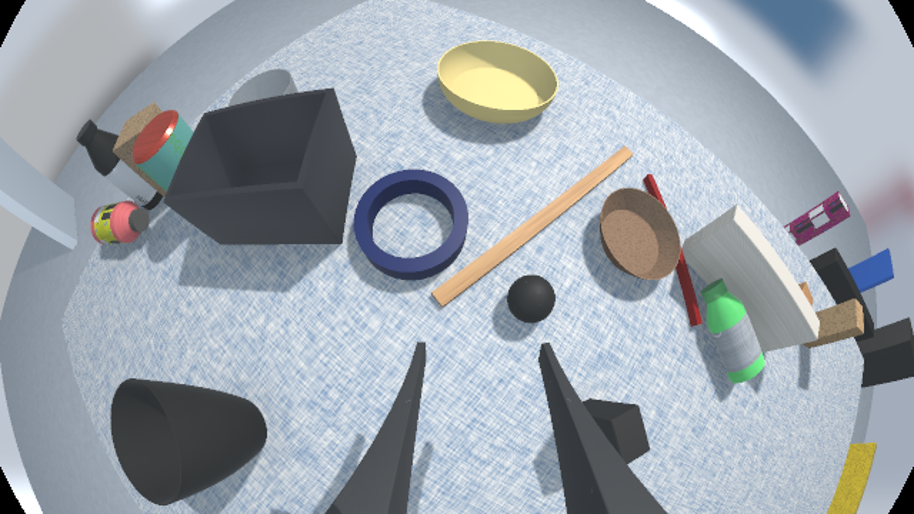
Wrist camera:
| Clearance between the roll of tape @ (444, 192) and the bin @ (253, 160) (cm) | 1.6 centimetres |
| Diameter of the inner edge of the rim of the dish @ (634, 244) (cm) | 9.8 centimetres |
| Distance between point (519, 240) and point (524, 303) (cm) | 7.1 centimetres |
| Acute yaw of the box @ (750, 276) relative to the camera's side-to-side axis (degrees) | 42 deg |
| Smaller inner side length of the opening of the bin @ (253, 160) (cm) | 9.2 centimetres |
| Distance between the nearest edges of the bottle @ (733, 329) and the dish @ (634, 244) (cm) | 4.9 centimetres |
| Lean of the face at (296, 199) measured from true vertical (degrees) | 0 deg |
